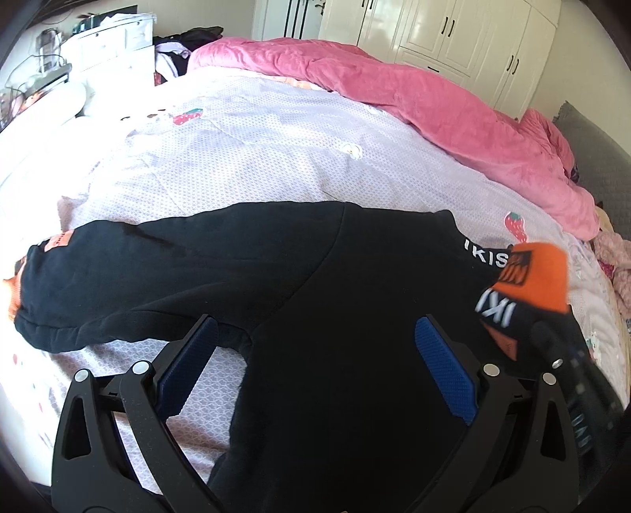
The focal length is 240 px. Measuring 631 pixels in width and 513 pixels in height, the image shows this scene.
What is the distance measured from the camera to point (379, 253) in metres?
0.206

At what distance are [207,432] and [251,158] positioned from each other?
0.271 meters

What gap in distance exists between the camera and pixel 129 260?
0.496 ft

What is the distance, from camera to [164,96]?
1.346 ft

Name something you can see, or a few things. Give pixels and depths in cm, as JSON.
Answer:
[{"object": "small black sweatshirt", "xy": [316, 276], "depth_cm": 17.4}, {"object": "lilac bedsheet", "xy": [256, 158], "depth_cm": 26.8}, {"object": "pink quilt", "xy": [454, 107], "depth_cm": 38.9}]

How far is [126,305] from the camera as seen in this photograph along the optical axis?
0.422 ft

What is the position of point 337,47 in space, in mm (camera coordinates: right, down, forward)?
(126, -1150, 1007)

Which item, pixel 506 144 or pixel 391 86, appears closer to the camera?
pixel 506 144

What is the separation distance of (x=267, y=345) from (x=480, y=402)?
11.4cm

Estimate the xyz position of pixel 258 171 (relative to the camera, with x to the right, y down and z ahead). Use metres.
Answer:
(-0.063, -0.089, 0.255)

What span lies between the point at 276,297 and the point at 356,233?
0.099 m

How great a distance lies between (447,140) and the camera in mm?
398

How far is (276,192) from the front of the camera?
24.2 centimetres

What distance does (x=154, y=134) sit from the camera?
27.2 centimetres

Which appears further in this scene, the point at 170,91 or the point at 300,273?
the point at 170,91

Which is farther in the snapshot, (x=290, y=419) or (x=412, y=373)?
(x=412, y=373)

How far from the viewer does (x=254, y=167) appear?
257mm

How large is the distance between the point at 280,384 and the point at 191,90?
1.979 ft
